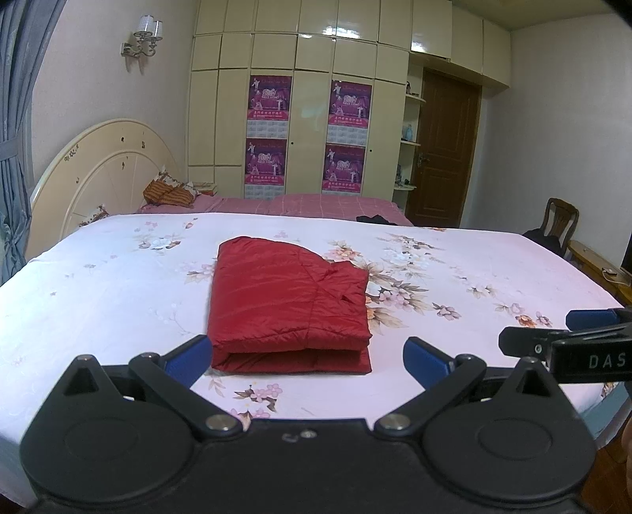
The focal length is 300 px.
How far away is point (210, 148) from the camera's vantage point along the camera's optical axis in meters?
2.607

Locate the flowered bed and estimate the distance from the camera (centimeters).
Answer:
(474,276), 69.3 centimeters

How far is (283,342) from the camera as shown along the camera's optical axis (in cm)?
35.2

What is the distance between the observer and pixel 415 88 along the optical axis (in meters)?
2.795

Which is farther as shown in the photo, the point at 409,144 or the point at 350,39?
the point at 409,144

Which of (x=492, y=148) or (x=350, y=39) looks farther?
(x=492, y=148)

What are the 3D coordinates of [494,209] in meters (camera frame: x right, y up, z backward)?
(2.244, 0.728, -3.013)

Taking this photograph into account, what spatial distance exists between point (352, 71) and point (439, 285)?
2.552 m

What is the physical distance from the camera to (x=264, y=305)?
38.9cm

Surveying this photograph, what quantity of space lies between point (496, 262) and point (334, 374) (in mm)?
706

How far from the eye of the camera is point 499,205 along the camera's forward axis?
9.500ft

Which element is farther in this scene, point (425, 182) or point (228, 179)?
point (425, 182)

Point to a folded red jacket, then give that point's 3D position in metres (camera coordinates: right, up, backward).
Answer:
[290, 300], at (-0.026, -0.041, -0.399)

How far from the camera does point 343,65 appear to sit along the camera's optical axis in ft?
7.506

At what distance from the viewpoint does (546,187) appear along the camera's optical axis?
82.23 inches

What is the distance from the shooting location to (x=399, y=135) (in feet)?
8.648

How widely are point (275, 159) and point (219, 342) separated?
2.637 metres

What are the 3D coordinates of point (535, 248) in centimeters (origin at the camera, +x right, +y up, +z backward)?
(94.9, 9.1, -97.2)

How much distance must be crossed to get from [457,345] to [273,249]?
1.230 feet
